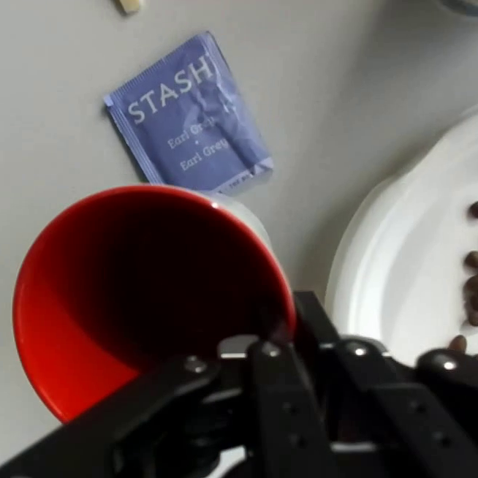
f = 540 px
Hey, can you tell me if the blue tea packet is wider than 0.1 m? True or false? False.
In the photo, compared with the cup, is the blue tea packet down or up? Up.
